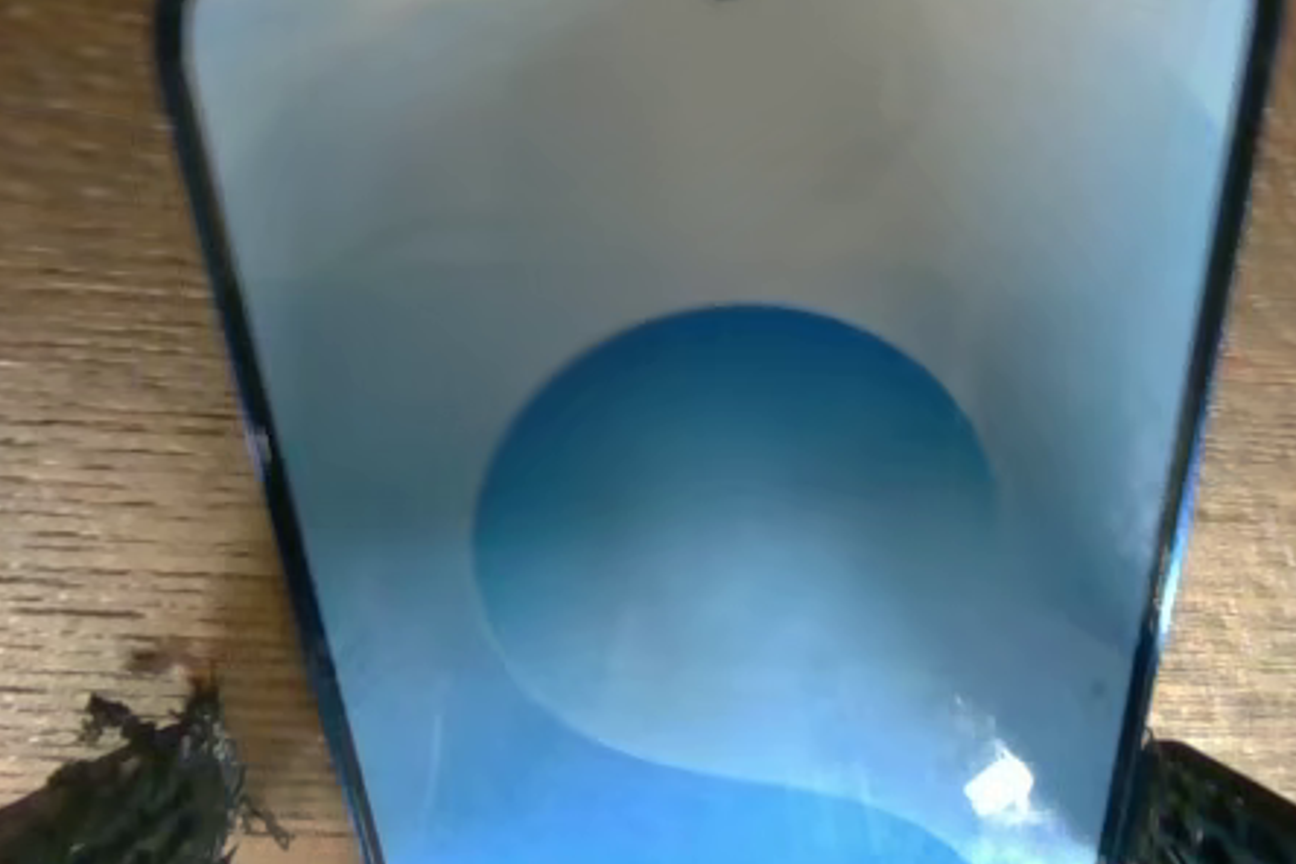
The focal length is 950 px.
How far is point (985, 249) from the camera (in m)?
0.074
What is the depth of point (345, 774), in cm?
9.5
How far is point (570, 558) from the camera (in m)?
0.082
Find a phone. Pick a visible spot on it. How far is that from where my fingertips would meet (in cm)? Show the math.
Where the fingertips would meet: at (684, 783), depth ≈ 9.5 cm
Phone: at (722, 217), depth ≈ 7.2 cm
Ahead = object depth - fingertip depth = 7.2 - 9.5 = -2.3 cm
Right of the fingertips ≈ 0.3 cm
Down from the fingertips ≈ -5.1 cm
Straight-line distance = √(ahead² + right² + down²) = √((-2.3)² + 0.3² + (-5.1)²) = 5.6 cm
